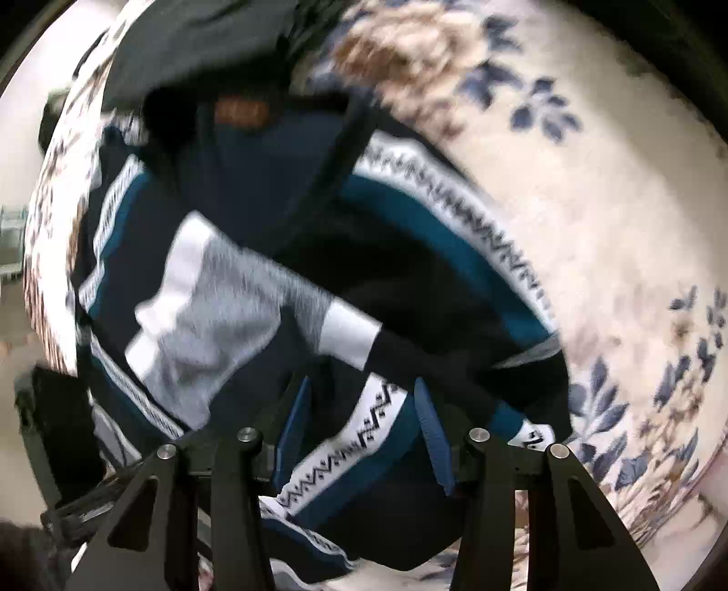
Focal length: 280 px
Operator: how far behind the spot at pixel [465, 440], depth-wise, is the spot at pixel [463, 256]? A rough figure will do. Reply in plain English.
Robot: The additional distance from the camera to the spot at pixel [463, 256], beyond the spot at pixel [465, 440], is 0.06 m.
